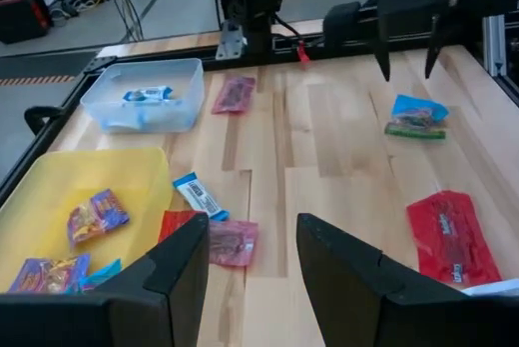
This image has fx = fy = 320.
Distance between end-effector fingertips and the red packet at (455, 256) (inches)? Format: JSON
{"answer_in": 11.5}
